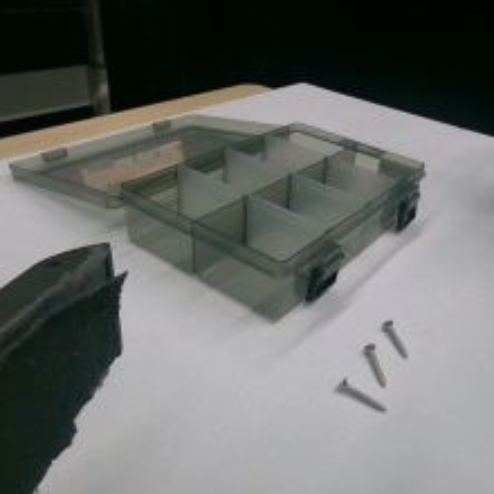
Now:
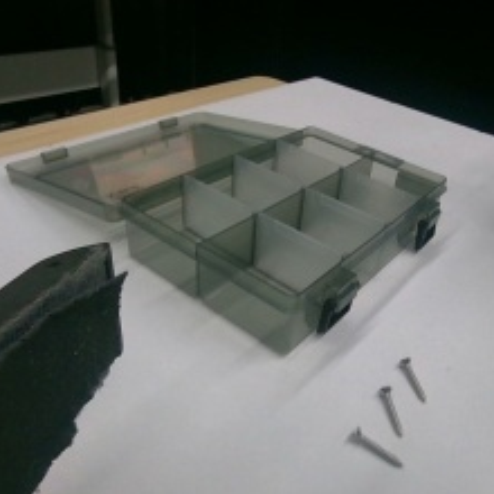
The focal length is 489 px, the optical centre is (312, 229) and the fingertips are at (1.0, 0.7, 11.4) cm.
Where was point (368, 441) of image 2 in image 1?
[353, 390]
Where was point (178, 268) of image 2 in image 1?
[177, 250]
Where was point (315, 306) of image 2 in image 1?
[303, 279]
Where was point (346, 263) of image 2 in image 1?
[331, 235]
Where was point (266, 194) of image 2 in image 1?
[256, 179]
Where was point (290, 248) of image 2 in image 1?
[279, 225]
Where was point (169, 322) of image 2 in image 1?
[167, 297]
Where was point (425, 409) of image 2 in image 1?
[407, 364]
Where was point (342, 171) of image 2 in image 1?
[327, 160]
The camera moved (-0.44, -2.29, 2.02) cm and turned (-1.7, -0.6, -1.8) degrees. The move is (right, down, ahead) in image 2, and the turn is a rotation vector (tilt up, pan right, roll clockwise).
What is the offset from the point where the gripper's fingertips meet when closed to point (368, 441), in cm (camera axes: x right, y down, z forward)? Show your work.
Match in image 1: (353, 390)
Lens distortion: small
Corrected for the turn = (353, 390) rotated by (1.7, 0.6, 1.8) degrees = (353, 375)
Disparity in y = 375 - 441 = -66 px
Pixels from centre = 375 - 229 = 146 px
Depth = (focal length * move down - pixels from centre * move ahead) / disparity = (489 * (-2.29) - 146 * 2.02) / (-66) = (-1119.81 - 294.92) / (-66) = -1414.73 / (-66) = 21.4 cm
Right of the camera = (x - centre x) * depth / focal length = (368 - 312) * 21.4 / 489 = 2.5 cm
Down from the camera = (y - centre y) * depth / focal length = (441 - 229) * 21.4 / 489 = 9.3 cm
Offset = (right, down, depth) - fingertips = (2.5, 9.3, 21.4) - (1.0, 0.7, 11.4) = (1.5, 8.6, 10.0) cm
Between the fingers? no
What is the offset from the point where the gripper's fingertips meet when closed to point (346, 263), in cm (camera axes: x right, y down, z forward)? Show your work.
Match in image 1: (331, 235)
Lens distortion: small
Corrected for the turn = (331, 235) rotated by (1.7, 0.6, 1.8) degrees = (336, 221)
Disparity in y = 221 - 263 = -42 px
Pixels from centre = 221 - 229 = -8 px
Depth = (focal length * move down - pixels from centre * move ahead) / disparity = (489 * (-2.29) - (-8) * 2.02) / (-42) = (-1119.81 - (-16.16)) / (-42) = -1103.65 / (-42) = 26.3 cm
Right of the camera = (x - centre x) * depth / focal length = (346 - 312) * 26.3 / 489 = 1.8 cm
Down from the camera = (y - centre y) * depth / focal length = (263 - 229) * 26.3 / 489 = 1.8 cm
Offset = (right, down, depth) - fingertips = (1.8, 1.8, 26.3) - (1.0, 0.7, 11.4) = (0.8, 1.1, 14.9) cm
Between the fingers? no
